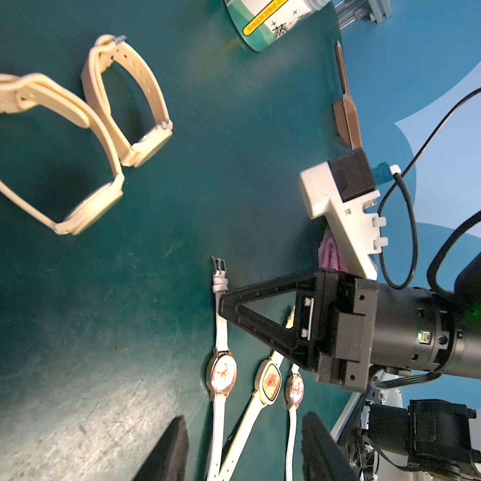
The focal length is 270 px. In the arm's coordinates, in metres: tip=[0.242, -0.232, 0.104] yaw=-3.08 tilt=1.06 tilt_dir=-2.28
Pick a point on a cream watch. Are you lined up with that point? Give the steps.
Cream watch: at (222, 368)
Where the gripper would land if it went straight down: (114, 384)
Error right in the picture ≈ 0.081 m
Error up in the picture ≈ -0.001 m
Picture right, in the arm's axes = (cos(yaw), sin(yaw)) = (cos(-3.08), sin(-3.08)) = (-0.998, -0.062)
Picture up, in the arm's axes = (-sin(yaw), cos(yaw)) = (0.062, -0.998)
Move = error right × picture right + error up × picture up = 0.081 × (-0.998, -0.062) + (-0.001) × (0.062, -0.998) = (-0.081, -0.004) m
Goal = tip + move = (0.242, -0.232) + (-0.081, -0.004) = (0.161, -0.236) m
Distance to move = √((-0.081)² + (-0.004)²) = 0.081 m
Lined up (within 0.02 m)? 0.081 ≥ 0.02, so no
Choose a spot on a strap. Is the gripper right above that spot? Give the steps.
Strap: at (111, 49)
Where the gripper would land if it went straight down: (114, 384)
Error right in the picture ≈ -0.028 m
Error up in the picture ≈ 0.175 m
Picture right, in the arm's axes = (cos(yaw), sin(yaw)) = (cos(-3.08), sin(-3.08)) = (-0.998, -0.062)
Picture up, in the arm's axes = (-sin(yaw), cos(yaw)) = (0.062, -0.998)
Move = error right × picture right + error up × picture up = -0.028 × (-0.998, -0.062) + 0.175 × (0.062, -0.998) = (0.039, -0.173) m
Goal = tip + move = (0.242, -0.232) + (0.039, -0.173) = (0.281, -0.405) m
Distance to move = √(0.039² + (-0.173)²) = 0.177 m
Lined up (within 0.02 m)? 0.177 ≥ 0.02, so no
